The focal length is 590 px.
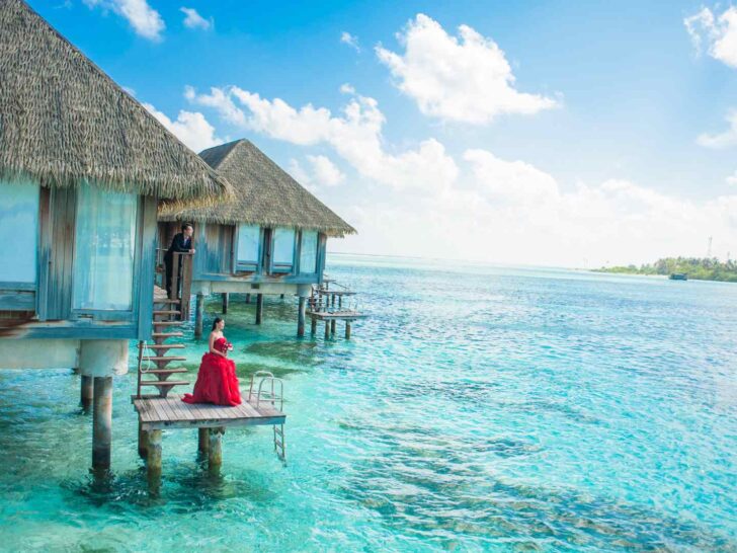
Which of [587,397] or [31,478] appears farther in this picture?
[587,397]

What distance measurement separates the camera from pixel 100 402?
354 inches

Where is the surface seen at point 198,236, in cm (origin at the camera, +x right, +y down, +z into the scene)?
(-583, -137, 2033)

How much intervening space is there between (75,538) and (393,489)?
4820mm

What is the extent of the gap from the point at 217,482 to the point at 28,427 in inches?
184

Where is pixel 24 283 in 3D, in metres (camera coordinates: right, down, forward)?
(-4.71, 0.09, 8.10)

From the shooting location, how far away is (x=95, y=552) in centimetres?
743

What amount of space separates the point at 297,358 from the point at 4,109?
13.5m

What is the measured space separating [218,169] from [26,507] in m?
15.5

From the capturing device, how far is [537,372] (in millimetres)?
21875

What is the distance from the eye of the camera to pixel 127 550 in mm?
7535

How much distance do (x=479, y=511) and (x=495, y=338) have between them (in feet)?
71.0

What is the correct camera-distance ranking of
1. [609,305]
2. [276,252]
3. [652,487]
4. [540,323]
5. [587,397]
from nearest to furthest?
[652,487]
[587,397]
[276,252]
[540,323]
[609,305]

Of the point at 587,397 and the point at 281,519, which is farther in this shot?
the point at 587,397

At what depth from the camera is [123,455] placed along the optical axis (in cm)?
1022

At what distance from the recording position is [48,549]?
7.43 m

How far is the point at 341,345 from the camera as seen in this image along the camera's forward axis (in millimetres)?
23812

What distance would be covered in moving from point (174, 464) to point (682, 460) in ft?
34.4

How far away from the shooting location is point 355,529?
8.66 metres

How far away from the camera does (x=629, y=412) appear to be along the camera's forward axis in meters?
16.6

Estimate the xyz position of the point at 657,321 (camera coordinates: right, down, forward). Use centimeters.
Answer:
(2302, 359, 4709)

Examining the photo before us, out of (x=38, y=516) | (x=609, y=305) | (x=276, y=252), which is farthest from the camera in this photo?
(x=609, y=305)

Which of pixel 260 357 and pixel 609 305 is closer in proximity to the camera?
pixel 260 357
